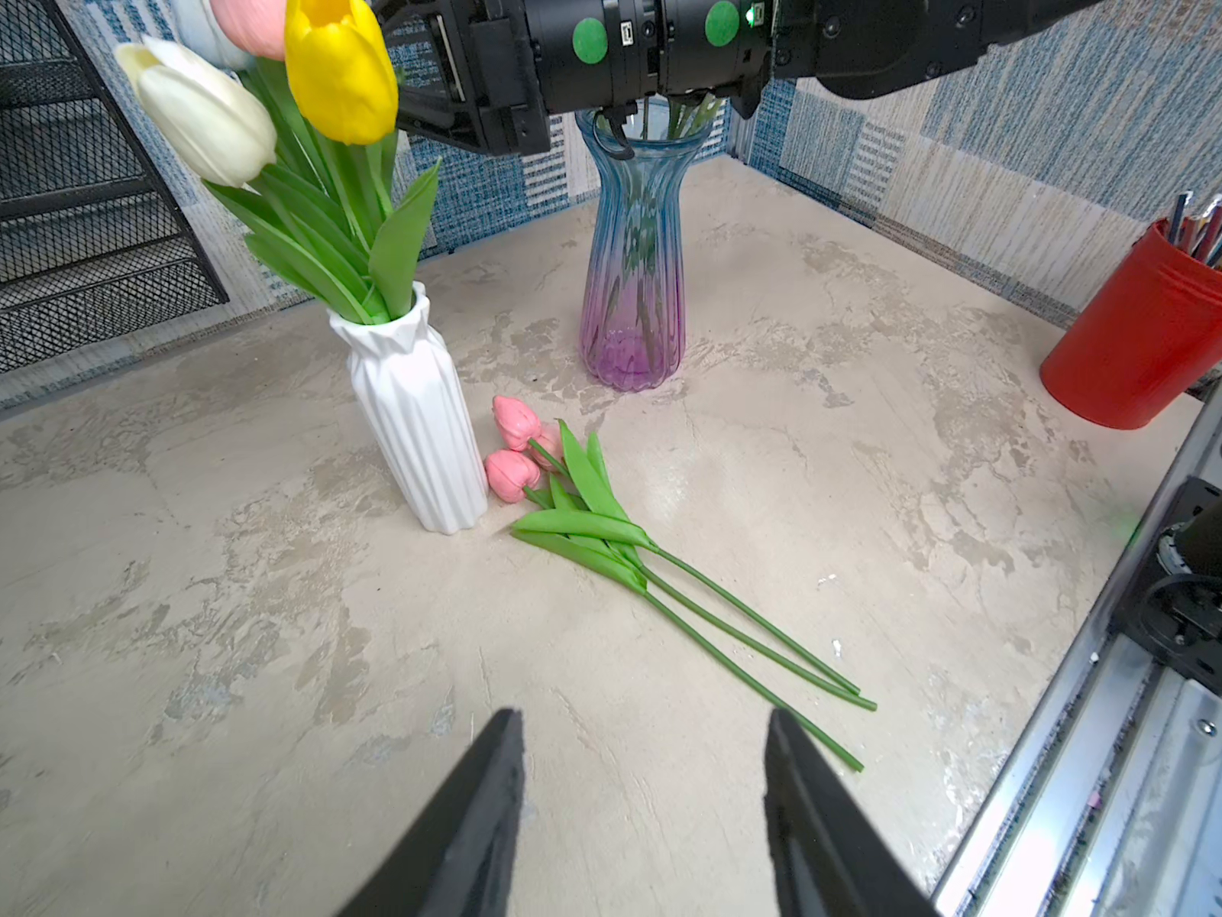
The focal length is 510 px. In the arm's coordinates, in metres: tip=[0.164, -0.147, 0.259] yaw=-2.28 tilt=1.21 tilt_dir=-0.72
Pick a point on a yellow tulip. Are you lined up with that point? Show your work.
Yellow tulip: at (338, 65)
Spot straight below the gripper: (632, 872)
Gap right in the picture ~ -0.097 m
Gap up in the picture ~ 0.157 m
Picture right, in the arm's axes = (cos(yaw), sin(yaw)) = (cos(-2.28), sin(-2.28)) = (-0.651, -0.759)
Picture up, in the arm's axes = (-sin(yaw), cos(yaw)) = (0.759, -0.651)
Move = gap right * picture right + gap up * picture up = -0.097 * (-0.651, -0.759) + 0.157 * (0.759, -0.651) = (0.182, -0.029) m
New position = tip + move = (0.164, -0.147) + (0.182, -0.029) = (0.346, -0.176) m
Length of the move = sqrt(0.182**2 + (-0.029)**2) = 0.184 m
Lined up (within 0.02 m)? 0.184 >= 0.02, so no
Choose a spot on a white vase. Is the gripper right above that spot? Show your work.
White vase: at (399, 364)
Spot straight below the gripper: (632, 872)
Gap right in the picture ~ -0.136 m
Gap up in the picture ~ 0.197 m
Picture right, in the arm's axes = (cos(yaw), sin(yaw)) = (cos(-2.28), sin(-2.28)) = (-0.651, -0.759)
Picture up, in the arm's axes = (-sin(yaw), cos(yaw)) = (0.759, -0.651)
Move = gap right * picture right + gap up * picture up = -0.136 * (-0.651, -0.759) + 0.197 * (0.759, -0.651) = (0.238, -0.025) m
New position = tip + move = (0.164, -0.147) + (0.238, -0.025) = (0.402, -0.172) m
Length of the move = sqrt(0.238**2 + (-0.025)**2) = 0.239 m
Lined up (within 0.02 m)? 0.239 >= 0.02, so no
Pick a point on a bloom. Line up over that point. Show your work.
Bloom: at (206, 112)
Spot straight below the gripper: (632, 872)
Gap right in the picture ~ -0.147 m
Gap up in the picture ~ 0.162 m
Picture right, in the arm's axes = (cos(yaw), sin(yaw)) = (cos(-2.28), sin(-2.28)) = (-0.651, -0.759)
Picture up, in the arm's axes = (-sin(yaw), cos(yaw)) = (0.759, -0.651)
Move = gap right * picture right + gap up * picture up = -0.147 * (-0.651, -0.759) + 0.162 * (0.759, -0.651) = (0.219, 0.006) m
New position = tip + move = (0.164, -0.147) + (0.219, 0.006) = (0.383, -0.141) m
Length of the move = sqrt(0.219**2 + 0.006**2) = 0.219 m
Lined up before the move (within 0.02 m)? 0.219 >= 0.02, so no
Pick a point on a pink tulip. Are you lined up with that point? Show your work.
Pink tulip: at (512, 472)
Spot straight below the gripper: (632, 872)
Gap right in the picture ~ -0.100 m
Gap up in the picture ~ 0.229 m
Picture right, in the arm's axes = (cos(yaw), sin(yaw)) = (cos(-2.28), sin(-2.28)) = (-0.651, -0.759)
Picture up, in the arm's axes = (-sin(yaw), cos(yaw)) = (0.759, -0.651)
Move = gap right * picture right + gap up * picture up = -0.100 * (-0.651, -0.759) + 0.229 * (0.759, -0.651) = (0.239, -0.073) m
New position = tip + move = (0.164, -0.147) + (0.239, -0.073) = (0.403, -0.220) m
Length of the move = sqrt(0.239**2 + (-0.073)**2) = 0.250 m
Lined up (within 0.02 m)? 0.250 >= 0.02, so no
